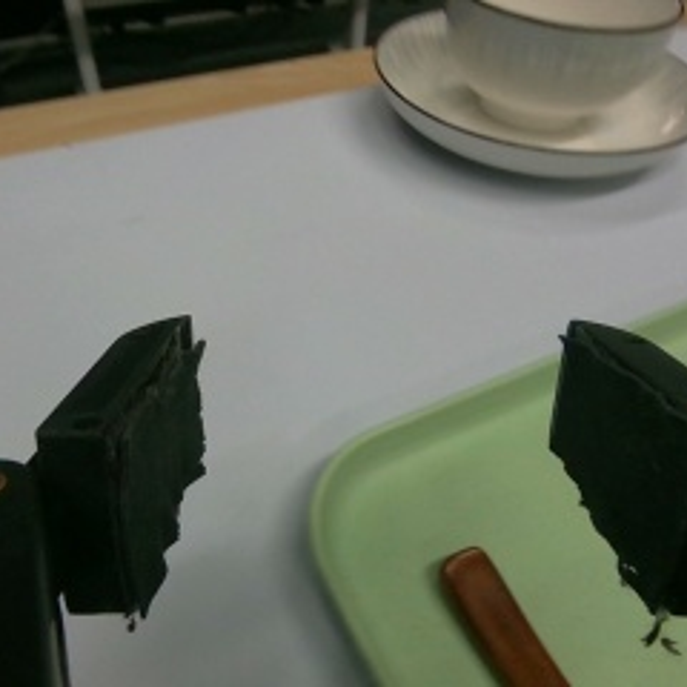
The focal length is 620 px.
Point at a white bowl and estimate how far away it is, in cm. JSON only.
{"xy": [553, 55], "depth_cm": 28.4}
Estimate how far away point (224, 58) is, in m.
1.792
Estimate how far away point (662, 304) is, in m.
0.258
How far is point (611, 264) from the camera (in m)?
0.274
